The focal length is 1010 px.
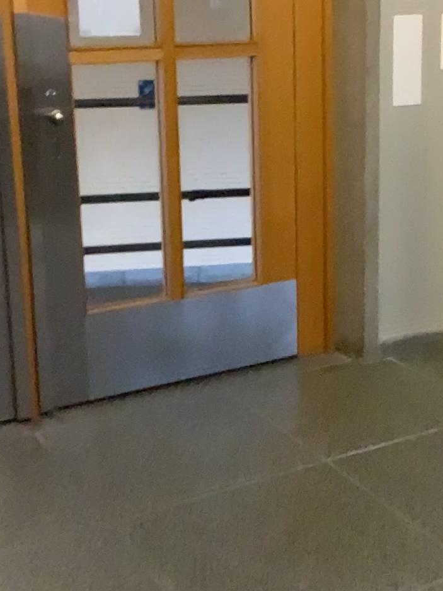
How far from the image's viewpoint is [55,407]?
11.6 feet

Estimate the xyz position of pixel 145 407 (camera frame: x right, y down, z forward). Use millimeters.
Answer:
(-261, 383, 3540)

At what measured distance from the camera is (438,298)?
3.97m

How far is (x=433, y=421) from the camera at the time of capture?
3.34 metres

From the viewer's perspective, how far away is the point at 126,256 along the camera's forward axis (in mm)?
3582

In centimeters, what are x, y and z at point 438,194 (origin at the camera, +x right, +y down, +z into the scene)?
(84, -39, 385)

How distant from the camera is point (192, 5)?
350cm

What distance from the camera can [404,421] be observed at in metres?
3.35

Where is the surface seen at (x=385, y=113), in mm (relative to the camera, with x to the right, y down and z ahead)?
(612, -672, 3692)

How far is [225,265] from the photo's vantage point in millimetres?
3796

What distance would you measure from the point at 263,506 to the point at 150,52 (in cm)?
155

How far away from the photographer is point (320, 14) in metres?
3.57

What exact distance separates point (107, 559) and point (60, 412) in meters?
1.00

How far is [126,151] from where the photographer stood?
3.47 m
